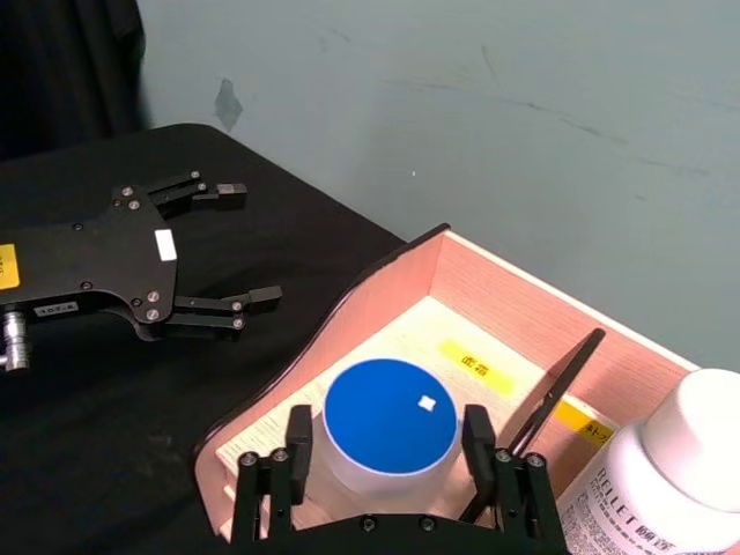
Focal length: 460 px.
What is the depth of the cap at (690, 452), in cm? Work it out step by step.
Actual size ≈ 3.6 cm
Edges: (690, 374), (690, 496)
Apparent size = 496 - 374 = 122 px
Depth = focal length · actual size / apparent size = 460 · 3.6 / 122 = 13.6 cm
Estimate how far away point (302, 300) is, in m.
0.424
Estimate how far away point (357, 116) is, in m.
0.497
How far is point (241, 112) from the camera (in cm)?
64.6
